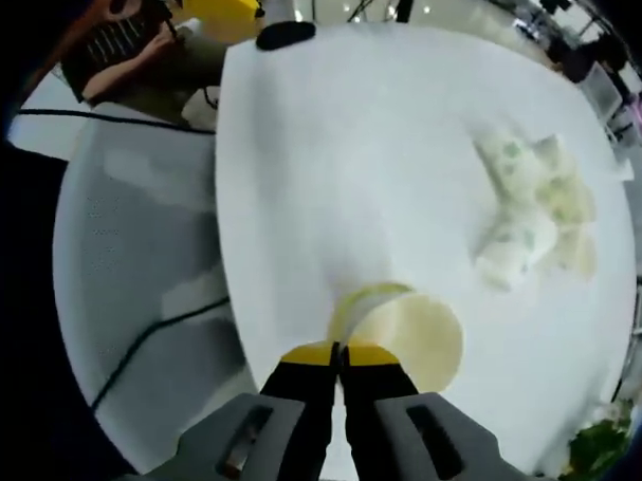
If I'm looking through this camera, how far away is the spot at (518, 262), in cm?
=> 15.1
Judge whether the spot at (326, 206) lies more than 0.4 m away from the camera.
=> no
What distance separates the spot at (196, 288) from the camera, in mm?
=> 224
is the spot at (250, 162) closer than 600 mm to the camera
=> yes
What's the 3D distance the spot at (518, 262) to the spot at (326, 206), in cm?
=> 20.3
